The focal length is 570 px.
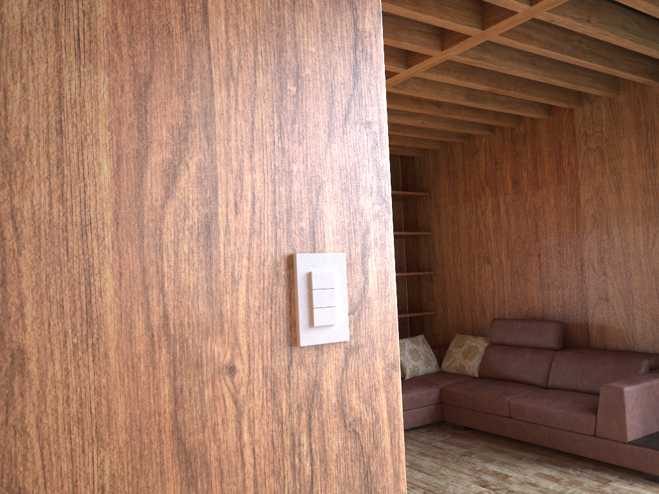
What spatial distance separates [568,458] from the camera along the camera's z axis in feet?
11.2

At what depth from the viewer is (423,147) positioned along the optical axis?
5205mm

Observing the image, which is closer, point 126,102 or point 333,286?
point 126,102

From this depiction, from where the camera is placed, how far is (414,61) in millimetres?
3170

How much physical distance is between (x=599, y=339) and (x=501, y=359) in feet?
2.32

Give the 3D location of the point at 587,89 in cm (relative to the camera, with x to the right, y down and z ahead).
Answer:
(163, -105, 373)

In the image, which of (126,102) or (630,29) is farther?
(630,29)

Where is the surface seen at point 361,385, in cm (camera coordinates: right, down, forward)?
(3, 19, 82)

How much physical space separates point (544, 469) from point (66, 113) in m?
3.30

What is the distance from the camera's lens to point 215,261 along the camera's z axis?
71cm

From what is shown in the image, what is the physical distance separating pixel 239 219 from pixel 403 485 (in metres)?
0.46

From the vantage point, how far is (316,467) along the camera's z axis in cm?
77

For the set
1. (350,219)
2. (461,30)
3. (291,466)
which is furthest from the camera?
(461,30)

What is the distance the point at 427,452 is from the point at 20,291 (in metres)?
3.42

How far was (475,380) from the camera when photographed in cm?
432

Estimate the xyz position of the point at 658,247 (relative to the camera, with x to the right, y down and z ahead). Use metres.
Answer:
(2.07, -0.02, 3.70)

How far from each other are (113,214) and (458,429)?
3.90 meters

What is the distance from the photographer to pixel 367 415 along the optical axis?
82 centimetres

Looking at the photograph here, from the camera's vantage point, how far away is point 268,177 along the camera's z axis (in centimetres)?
76

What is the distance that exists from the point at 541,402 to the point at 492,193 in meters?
1.93

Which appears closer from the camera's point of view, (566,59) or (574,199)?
(566,59)

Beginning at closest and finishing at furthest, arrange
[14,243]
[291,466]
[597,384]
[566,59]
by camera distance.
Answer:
[14,243] < [291,466] < [566,59] < [597,384]

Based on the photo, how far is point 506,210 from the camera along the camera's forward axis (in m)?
4.72
